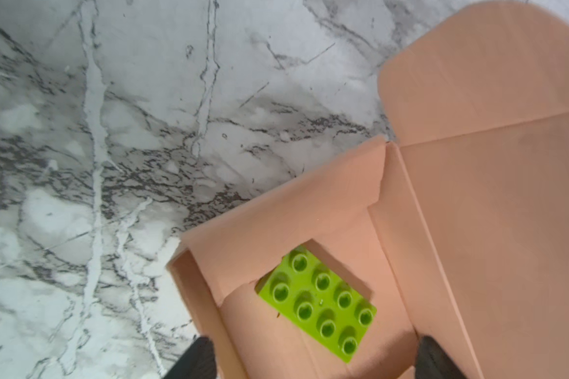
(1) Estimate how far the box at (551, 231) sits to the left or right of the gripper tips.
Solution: 7.6 centimeters right, more or less.
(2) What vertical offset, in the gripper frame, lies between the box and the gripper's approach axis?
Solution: Approximately 2.5 centimeters up.
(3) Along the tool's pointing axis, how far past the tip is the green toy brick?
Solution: About 6.6 centimeters along the axis.
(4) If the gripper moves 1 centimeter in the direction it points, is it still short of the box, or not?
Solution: Yes.
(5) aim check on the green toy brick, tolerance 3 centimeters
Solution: No.
